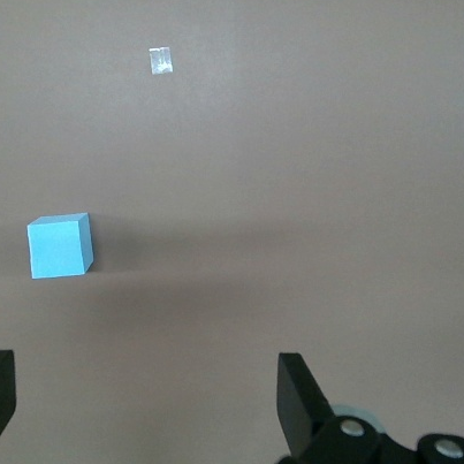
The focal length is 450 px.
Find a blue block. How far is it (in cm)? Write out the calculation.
Position in the image: (61, 251)
Edges: (29, 248), (92, 243)
Span in pixels = √((92 - 29)² + (248 - 243)²) = 63 px
Real span ≈ 7.2 cm
Depth = focal length × real span / span in pixels = 450 × 7.2 / 63 = 51.4 cm
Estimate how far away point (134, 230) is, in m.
0.553
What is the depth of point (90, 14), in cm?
51.4
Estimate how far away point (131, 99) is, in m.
0.529
